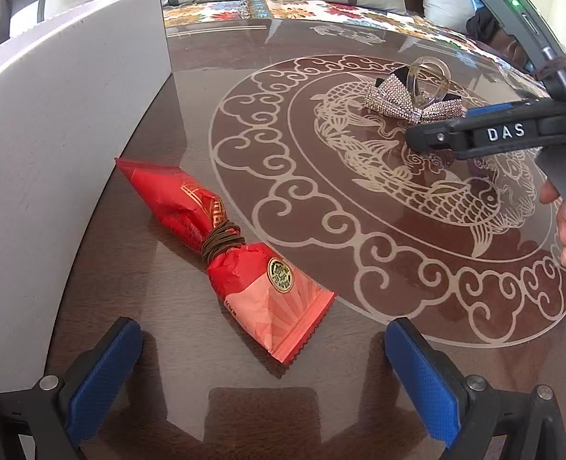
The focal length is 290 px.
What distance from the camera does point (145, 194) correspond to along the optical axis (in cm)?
12.0

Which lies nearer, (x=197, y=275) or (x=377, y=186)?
(x=197, y=275)

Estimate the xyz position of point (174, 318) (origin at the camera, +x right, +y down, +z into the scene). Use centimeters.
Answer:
(-4.5, 3.8, 11.3)

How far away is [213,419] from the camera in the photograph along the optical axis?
90mm

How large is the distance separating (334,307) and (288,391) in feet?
0.133

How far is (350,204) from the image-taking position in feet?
0.507

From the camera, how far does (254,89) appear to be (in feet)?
0.743

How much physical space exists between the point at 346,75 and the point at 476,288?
22.8cm

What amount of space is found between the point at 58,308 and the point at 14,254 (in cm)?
4.3

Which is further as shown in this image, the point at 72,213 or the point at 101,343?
the point at 72,213

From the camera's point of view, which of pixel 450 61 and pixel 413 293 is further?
pixel 450 61

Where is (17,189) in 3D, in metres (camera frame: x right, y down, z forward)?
(-0.104, -0.017, 0.078)

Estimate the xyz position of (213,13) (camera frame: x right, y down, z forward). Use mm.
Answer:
(-189, -640, 663)

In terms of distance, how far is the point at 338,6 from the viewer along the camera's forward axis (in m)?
0.805

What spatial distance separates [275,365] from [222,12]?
0.916 metres

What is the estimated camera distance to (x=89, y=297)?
114 mm

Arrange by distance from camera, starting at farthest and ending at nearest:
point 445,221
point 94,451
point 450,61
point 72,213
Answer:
1. point 450,61
2. point 445,221
3. point 72,213
4. point 94,451

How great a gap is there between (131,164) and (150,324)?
0.075m

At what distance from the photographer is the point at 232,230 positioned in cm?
11.6

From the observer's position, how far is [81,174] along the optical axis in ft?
0.412

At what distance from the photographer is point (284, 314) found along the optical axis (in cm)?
9.6

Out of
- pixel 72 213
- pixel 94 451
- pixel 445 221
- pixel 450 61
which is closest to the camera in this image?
pixel 94 451

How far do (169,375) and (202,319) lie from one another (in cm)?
2.8
